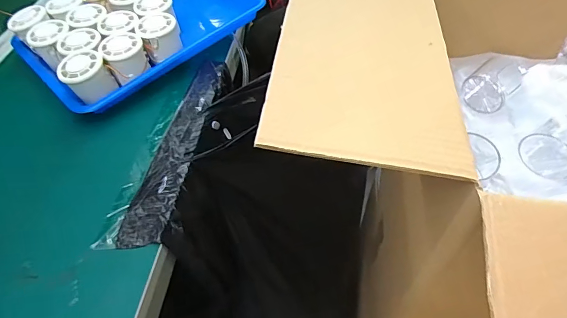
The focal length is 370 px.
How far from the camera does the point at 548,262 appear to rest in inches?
9.78

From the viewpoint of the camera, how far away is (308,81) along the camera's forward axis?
35.6cm

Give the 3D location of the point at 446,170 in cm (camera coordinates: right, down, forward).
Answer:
(12.6, 0.9, 28.6)

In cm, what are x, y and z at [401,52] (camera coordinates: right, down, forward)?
(12.5, -11.3, 39.2)

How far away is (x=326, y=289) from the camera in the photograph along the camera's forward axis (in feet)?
2.19

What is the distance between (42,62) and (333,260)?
578mm

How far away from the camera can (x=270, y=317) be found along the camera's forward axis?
565mm

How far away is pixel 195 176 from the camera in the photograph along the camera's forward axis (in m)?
0.45

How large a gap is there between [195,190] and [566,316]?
1.174 ft

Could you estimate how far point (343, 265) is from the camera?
0.72m

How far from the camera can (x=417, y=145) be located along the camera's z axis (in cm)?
30.5

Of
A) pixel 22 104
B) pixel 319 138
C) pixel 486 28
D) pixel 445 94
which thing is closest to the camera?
pixel 319 138

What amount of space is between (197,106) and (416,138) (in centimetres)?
31.3

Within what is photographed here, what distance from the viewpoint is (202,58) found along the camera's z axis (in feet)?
1.91

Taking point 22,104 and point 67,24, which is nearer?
point 67,24

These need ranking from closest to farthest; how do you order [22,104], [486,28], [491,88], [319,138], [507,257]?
[507,257] < [319,138] < [491,88] < [486,28] < [22,104]

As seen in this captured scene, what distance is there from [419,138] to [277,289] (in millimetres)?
367

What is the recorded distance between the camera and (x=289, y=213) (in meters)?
0.62

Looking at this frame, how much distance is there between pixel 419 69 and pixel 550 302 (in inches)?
9.13

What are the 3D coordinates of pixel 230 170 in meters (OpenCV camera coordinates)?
(-0.073, 0.016, 0.520)

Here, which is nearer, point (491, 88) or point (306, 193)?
point (491, 88)

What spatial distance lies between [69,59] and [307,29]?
0.32m

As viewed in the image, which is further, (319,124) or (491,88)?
(491,88)
